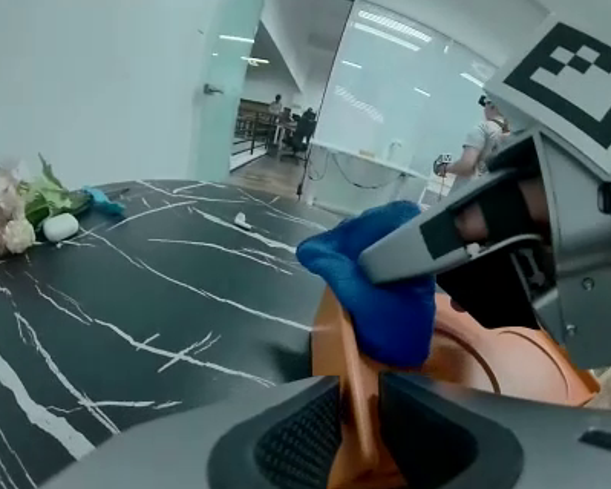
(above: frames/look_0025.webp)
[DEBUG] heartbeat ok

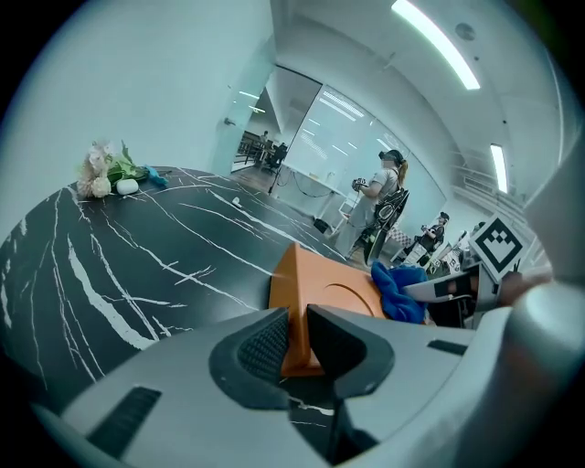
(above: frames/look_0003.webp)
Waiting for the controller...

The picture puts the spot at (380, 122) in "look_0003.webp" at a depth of 1.99 m.
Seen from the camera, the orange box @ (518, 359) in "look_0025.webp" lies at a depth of 0.13 m.
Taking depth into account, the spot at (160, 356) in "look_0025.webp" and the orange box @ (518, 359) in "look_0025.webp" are 0.29 m apart.
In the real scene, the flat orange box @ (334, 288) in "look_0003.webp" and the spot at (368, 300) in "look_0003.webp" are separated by 0.05 m, point to point.
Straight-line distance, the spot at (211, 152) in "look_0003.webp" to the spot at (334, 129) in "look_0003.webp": 2.15 m.
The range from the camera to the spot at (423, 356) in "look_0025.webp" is 0.12 m.
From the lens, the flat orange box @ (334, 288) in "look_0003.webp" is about 0.15 m away.
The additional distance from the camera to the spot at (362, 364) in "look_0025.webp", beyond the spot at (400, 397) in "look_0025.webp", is 0.04 m.
